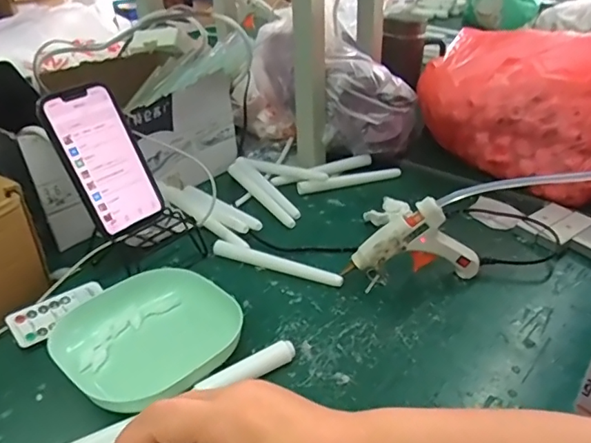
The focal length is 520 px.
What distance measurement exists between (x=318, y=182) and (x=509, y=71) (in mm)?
295

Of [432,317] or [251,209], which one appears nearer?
[432,317]

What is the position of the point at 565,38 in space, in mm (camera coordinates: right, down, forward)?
(356, -241, 662)

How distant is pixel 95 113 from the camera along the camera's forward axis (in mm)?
547

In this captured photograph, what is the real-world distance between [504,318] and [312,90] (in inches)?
15.72

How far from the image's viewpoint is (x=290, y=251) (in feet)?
1.976

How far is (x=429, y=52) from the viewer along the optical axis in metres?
1.130

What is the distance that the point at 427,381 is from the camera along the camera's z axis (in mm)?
434

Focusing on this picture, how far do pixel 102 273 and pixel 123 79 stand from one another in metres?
0.332

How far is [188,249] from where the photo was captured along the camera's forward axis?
0.619 m

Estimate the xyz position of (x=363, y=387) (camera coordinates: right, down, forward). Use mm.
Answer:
(58, 141, 432)

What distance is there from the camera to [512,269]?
0.556 m

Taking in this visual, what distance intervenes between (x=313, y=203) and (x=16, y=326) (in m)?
0.365

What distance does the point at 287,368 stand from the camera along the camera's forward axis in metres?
0.455

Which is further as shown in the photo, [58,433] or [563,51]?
[563,51]

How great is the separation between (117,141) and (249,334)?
0.243 metres

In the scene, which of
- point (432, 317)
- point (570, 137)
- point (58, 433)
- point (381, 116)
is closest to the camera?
point (58, 433)

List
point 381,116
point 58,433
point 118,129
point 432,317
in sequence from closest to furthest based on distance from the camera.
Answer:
point 58,433 < point 432,317 < point 118,129 < point 381,116

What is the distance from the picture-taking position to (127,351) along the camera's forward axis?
477 millimetres

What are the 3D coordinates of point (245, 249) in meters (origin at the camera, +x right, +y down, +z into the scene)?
(-0.055, 0.032, 0.591)

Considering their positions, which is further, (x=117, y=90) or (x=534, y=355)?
(x=117, y=90)

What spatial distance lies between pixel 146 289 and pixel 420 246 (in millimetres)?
274

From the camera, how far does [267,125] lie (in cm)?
81.8
